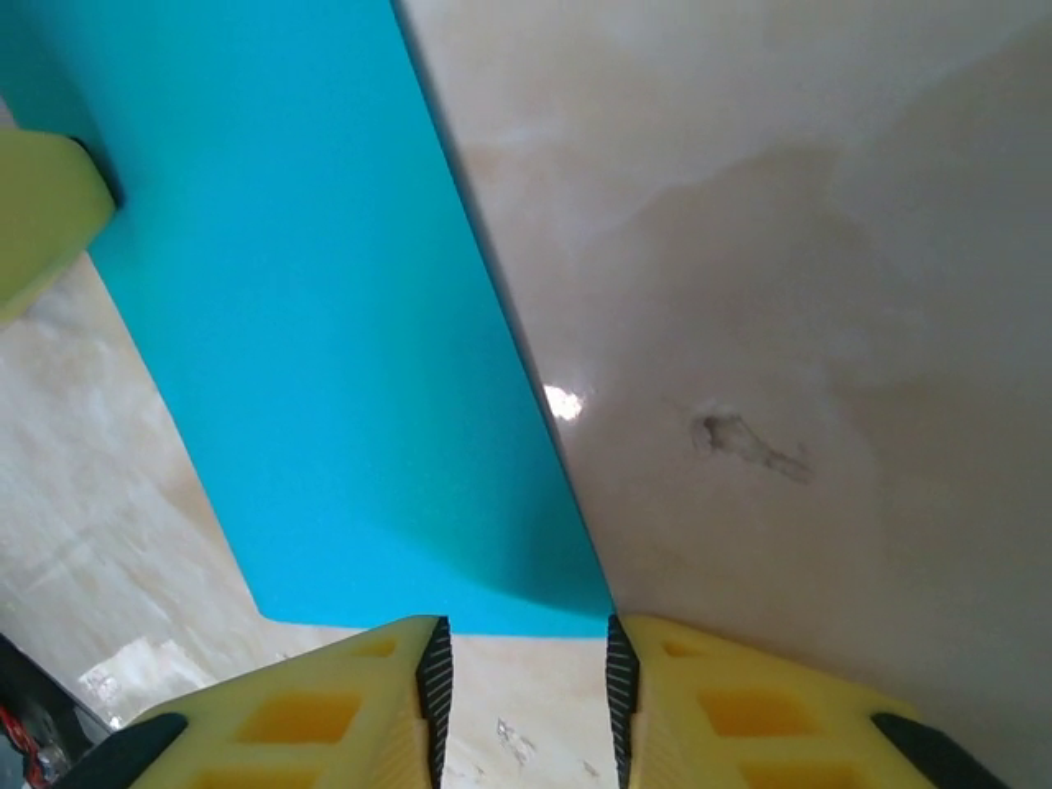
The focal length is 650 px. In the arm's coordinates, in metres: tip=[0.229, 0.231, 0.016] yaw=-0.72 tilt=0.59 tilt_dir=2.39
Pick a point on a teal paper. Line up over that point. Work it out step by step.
Teal paper: pixel (290, 262)
Spot straight below the gripper: (558, 614)
Gap right in the picture ~ -0.049 m
Gap up in the picture ~ 0.049 m
Picture right, in the arm's axes = (cos(yaw), sin(yaw)) = (cos(-0.72), sin(-0.72)) = (0.752, -0.659)
Picture up, in the arm's axes = (-sin(yaw), cos(yaw)) = (0.659, 0.752)
Move = gap right * picture right + gap up * picture up = -0.049 * (0.752, -0.659) + 0.049 * (0.659, 0.752) = (-0.005, 0.069) m
Goal = tip + move = (0.229, 0.231) + (-0.005, 0.069) = (0.224, 0.300) m
Distance to move = sqrt((-0.005)**2 + 0.069**2) = 0.069 m
Lined up already (within 0.02 m)? 0.069 >= 0.02, so no
